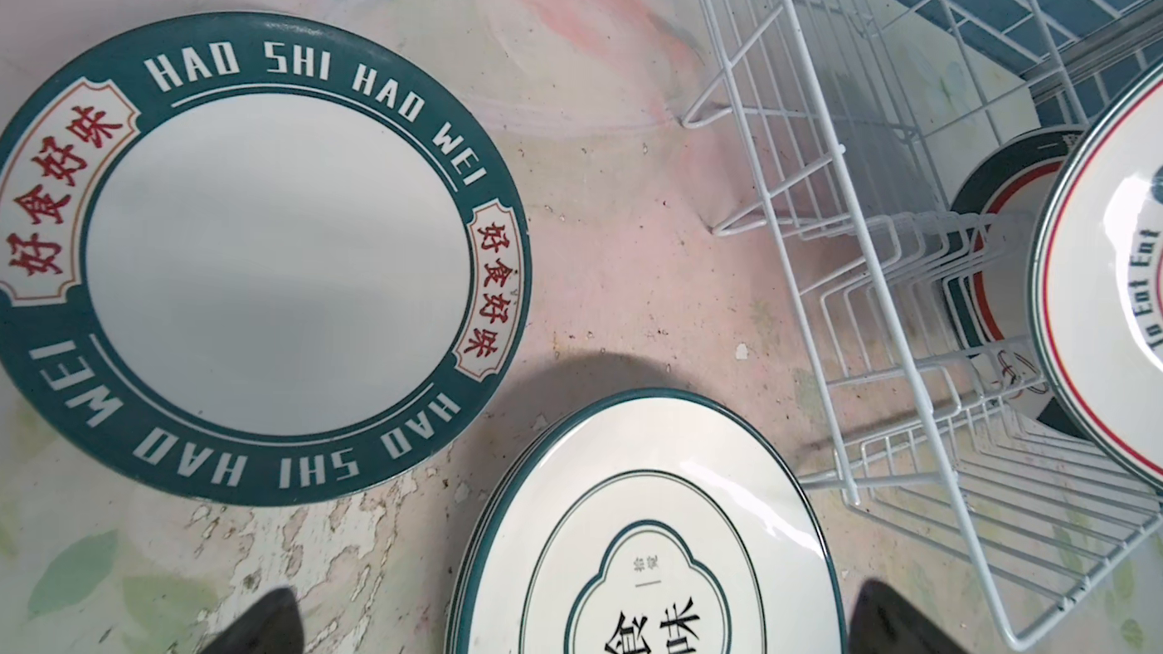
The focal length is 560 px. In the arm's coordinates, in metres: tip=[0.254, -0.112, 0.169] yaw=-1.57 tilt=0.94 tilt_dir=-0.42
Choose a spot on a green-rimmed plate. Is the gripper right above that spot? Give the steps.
Green-rimmed plate: at (255, 259)
Going straight down, the gripper lands at: (373, 558)
Gap right in the picture ≈ -0.061 m
Gap up in the picture ≈ 0.102 m
Picture right, in the arm's axes = (cos(yaw), sin(yaw)) = (cos(-1.57), sin(-1.57)) = (0.001, -1.000)
Picture up, in the arm's axes = (-sin(yaw), cos(yaw)) = (1.000, 0.001)
Move = gap right * picture right + gap up * picture up = -0.061 * (0.001, -1.000) + 0.102 * (1.000, 0.001) = (0.102, 0.061) m
Goal = tip + move = (0.254, -0.112) + (0.102, 0.061) = (0.356, -0.051) m
Distance to move = sqrt(0.102^2 + 0.061^2) = 0.119 m
Lined up (within 0.02 m)? 0.119 >= 0.02, so no
